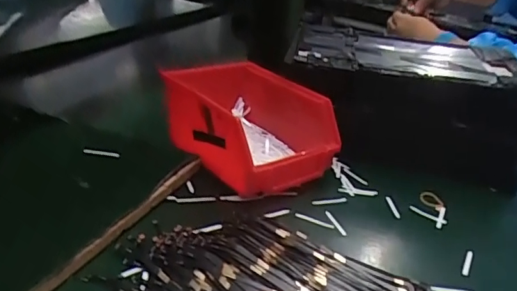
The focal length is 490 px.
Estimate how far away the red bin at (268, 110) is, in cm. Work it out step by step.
Edges: (168, 128), (338, 128)
Real span ≈ 15.7 cm
Span in pixels = 338 - 168 = 170 px
Depth = focal length · real span / span in pixels = 490 · 15.7 / 170 = 45.3 cm
